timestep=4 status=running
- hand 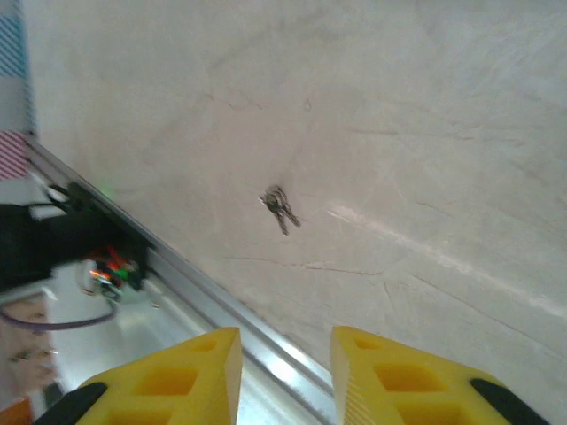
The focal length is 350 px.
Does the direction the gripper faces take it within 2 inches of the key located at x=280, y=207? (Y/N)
Y

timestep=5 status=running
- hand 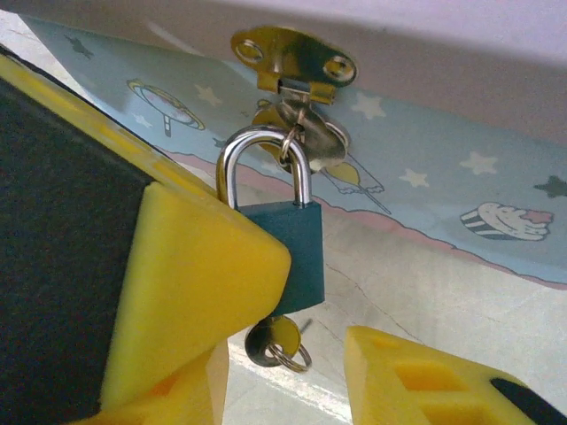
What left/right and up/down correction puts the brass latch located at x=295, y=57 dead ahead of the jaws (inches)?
right: 0 inches, up: 3 inches

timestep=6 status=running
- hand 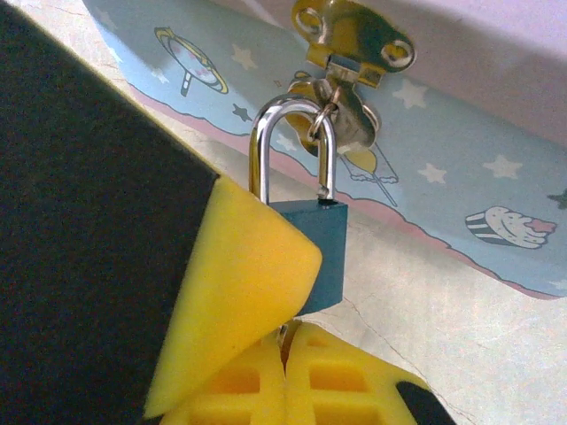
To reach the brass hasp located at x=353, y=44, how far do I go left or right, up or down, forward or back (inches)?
right: 1 inch, up: 3 inches, forward: 0 inches

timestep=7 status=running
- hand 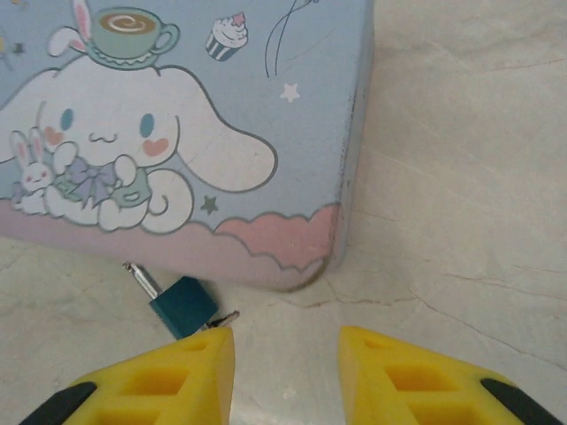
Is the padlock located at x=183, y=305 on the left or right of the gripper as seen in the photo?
left

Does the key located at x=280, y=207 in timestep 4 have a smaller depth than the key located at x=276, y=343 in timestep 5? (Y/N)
N

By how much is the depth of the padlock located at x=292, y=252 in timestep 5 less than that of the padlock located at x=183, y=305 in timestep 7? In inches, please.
4 inches

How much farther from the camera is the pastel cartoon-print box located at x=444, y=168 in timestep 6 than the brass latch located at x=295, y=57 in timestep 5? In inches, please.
1 inch

